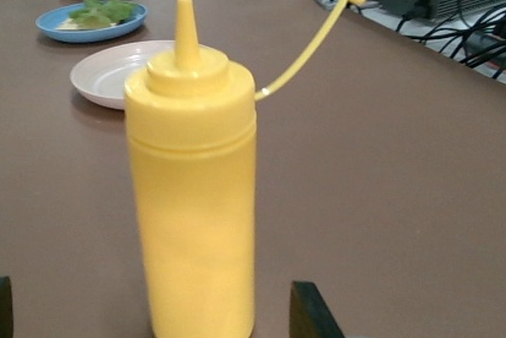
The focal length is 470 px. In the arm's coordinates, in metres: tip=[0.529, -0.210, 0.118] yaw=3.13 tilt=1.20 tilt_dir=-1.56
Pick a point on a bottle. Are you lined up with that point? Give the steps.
Bottle: at (190, 104)
Spot straight below the gripper: below the image
Gap right in the image ≈ 0.016 m
Gap up in the image ≈ 0.058 m
Image right, in the arm's axes = (cos(yaw), sin(yaw)) = (cos(3.13), sin(3.13)) = (-1.000, 0.012)
Image up, in the arm's axes = (-sin(yaw), cos(yaw)) = (-0.012, -1.000)
Move = gap right * image right + gap up * image up = 0.016 * (-1.000, 0.012) + 0.058 * (-0.012, -1.000) = (-0.017, -0.058) m
New position = tip + move = (0.529, -0.210) + (-0.017, -0.058) = (0.512, -0.268) m
Length of the move = sqrt((-0.017)^2 + (-0.058)^2) = 0.060 m
Lined up (within 0.02 m)? 0.060 >= 0.02, so no
